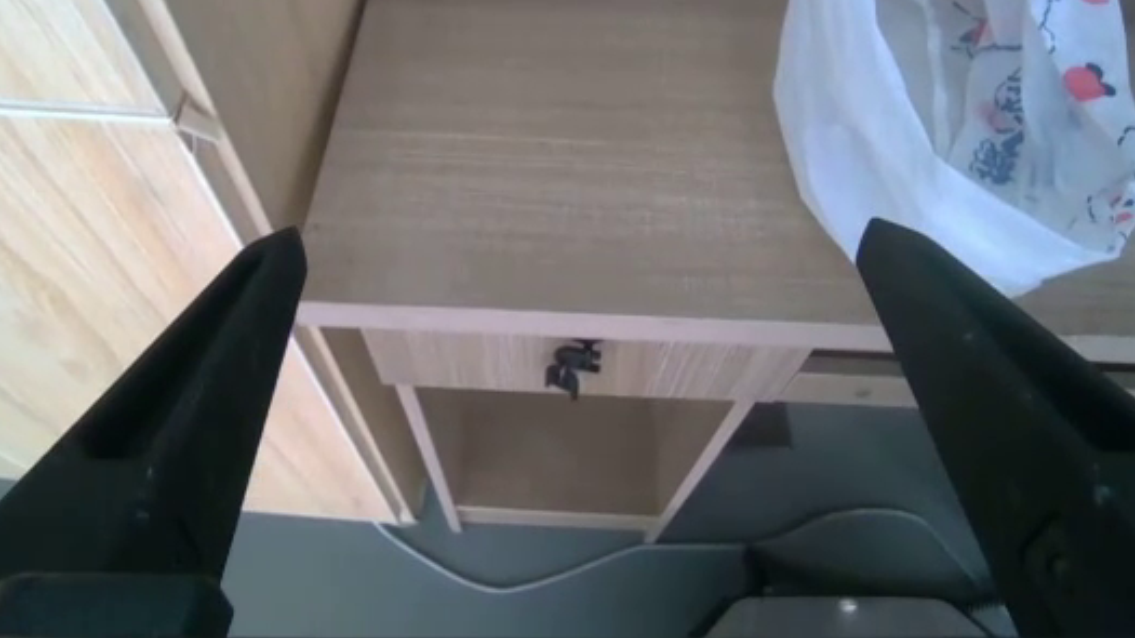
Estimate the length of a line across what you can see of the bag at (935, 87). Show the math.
Actual size ~ 20.5 cm
Endpoints: (775, 87), (1131, 87)
Apparent size = 1131 - 775 = 356 px
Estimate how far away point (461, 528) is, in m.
1.017
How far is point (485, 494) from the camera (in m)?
0.945
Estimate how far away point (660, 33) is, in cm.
53.3
